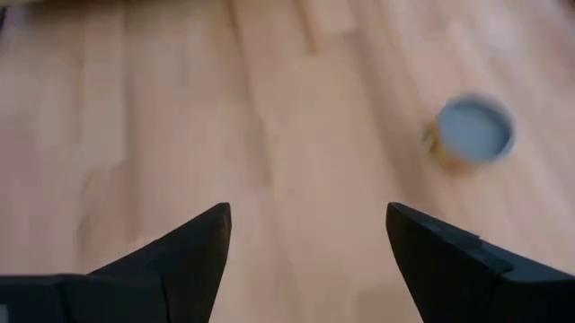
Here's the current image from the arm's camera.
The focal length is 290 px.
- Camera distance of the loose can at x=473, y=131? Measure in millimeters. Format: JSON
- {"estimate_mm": 256}
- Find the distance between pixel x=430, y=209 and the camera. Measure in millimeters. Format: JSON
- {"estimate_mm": 261}
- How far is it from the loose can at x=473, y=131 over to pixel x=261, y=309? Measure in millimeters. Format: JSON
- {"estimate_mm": 238}
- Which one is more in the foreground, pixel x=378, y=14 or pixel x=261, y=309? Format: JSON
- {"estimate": "pixel x=261, y=309"}
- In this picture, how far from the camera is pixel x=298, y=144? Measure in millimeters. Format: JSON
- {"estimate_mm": 288}
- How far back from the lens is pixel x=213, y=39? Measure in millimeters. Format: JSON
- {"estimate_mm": 340}
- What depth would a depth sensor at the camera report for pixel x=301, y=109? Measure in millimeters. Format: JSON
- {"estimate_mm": 303}
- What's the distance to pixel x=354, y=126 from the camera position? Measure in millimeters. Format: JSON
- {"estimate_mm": 293}
